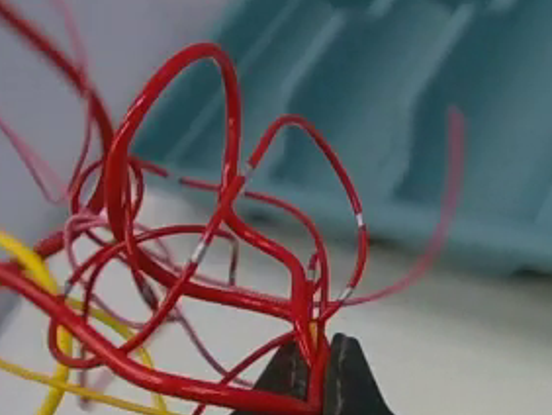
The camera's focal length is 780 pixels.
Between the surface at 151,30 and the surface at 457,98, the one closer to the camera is the surface at 457,98.
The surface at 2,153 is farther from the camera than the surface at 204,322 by 9.7 in.
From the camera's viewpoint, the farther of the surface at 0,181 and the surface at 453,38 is the surface at 0,181.
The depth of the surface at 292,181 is 22.6 in.
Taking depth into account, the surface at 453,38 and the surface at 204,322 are 10.5 in apart.
